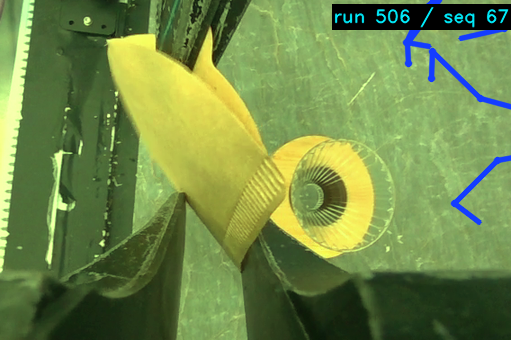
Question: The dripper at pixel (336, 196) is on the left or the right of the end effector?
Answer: I'm going with right.

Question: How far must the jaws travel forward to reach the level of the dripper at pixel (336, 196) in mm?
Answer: It's 132 millimetres.

